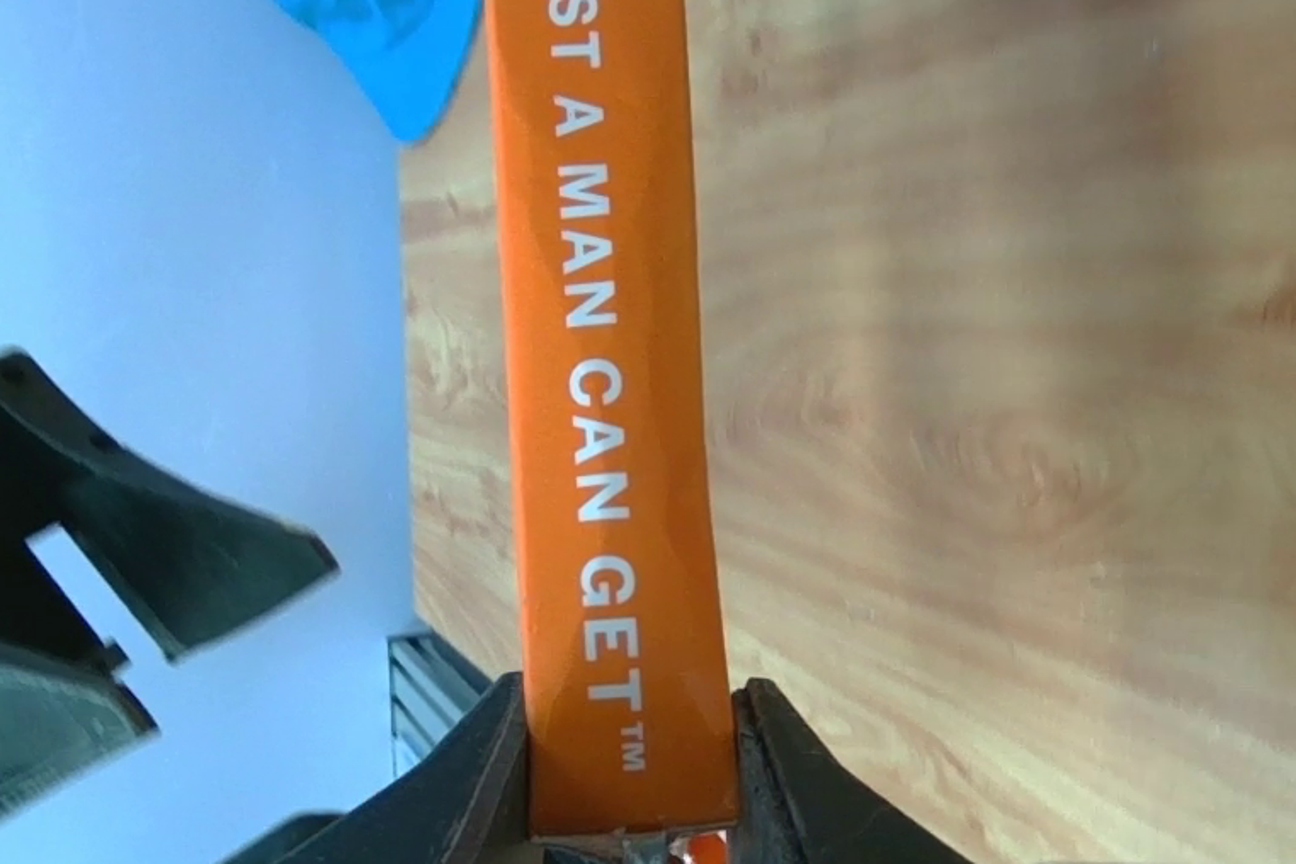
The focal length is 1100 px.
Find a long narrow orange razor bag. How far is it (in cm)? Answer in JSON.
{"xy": [587, 41], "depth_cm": 12.7}
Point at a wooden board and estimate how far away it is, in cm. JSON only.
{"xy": [1223, 249], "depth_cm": 20.1}
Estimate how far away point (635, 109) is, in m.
0.127
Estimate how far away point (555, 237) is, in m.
0.126
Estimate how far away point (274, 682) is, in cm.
79.2
